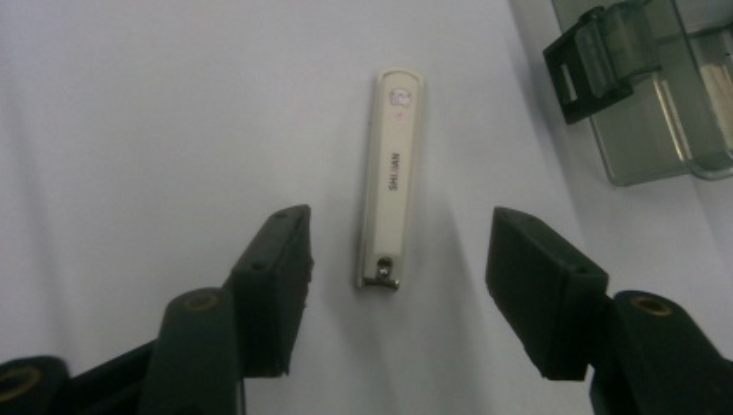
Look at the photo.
**Along the viewing direction, how far away is the white nail clipper at (393, 177)?**
~11.7 cm

**Give me the depth of point (108, 256).**
~11.6 cm

**Please estimate how far the white nail clipper at (393, 177) lies from point (400, 99).**
~2.7 cm

**What's the distance between point (619, 180) and point (580, 194)?**
~1.2 cm

**Of point (580, 194) and point (306, 234), which one is farther from the camera?**
point (580, 194)

**How much is the distance from point (472, 187) to point (306, 234)?**
~6.2 cm

